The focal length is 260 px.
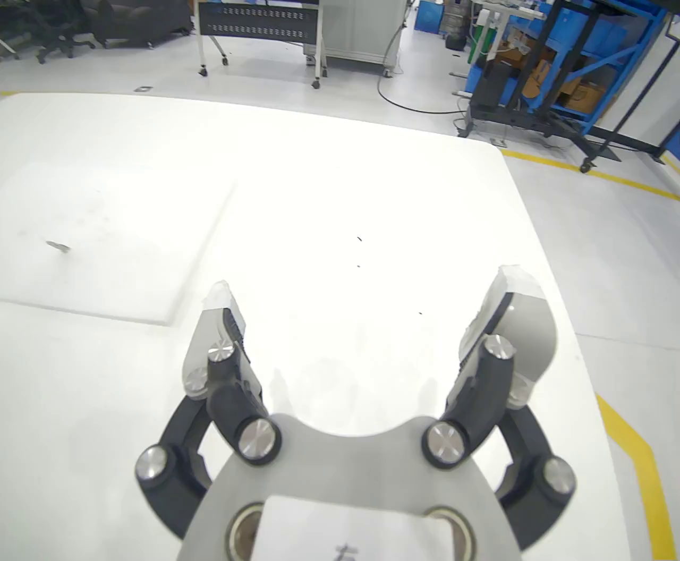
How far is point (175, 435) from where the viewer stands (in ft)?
0.235

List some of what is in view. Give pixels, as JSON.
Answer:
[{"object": "key", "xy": [57, 245]}]

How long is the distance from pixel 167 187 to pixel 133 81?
121.36 inches

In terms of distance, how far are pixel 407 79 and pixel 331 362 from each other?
3.197 metres

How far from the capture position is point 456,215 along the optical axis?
313 mm

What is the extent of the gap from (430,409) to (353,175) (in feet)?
0.939

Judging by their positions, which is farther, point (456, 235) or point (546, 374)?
point (456, 235)

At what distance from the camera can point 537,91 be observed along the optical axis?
6.732ft

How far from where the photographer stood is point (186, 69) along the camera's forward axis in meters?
2.442

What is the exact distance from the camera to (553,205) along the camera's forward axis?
1441mm

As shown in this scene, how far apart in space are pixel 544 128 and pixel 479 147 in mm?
2212

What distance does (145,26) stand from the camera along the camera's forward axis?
2.644 meters

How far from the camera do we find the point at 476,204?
327mm

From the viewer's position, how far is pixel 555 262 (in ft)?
3.840

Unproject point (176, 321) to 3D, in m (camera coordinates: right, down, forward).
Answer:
(-0.141, 0.049, 0.212)

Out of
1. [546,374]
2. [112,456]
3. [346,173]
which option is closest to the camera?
[112,456]

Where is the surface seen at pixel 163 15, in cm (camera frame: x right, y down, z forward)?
(-219.4, -306.4, 281.7)

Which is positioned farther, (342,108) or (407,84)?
(407,84)
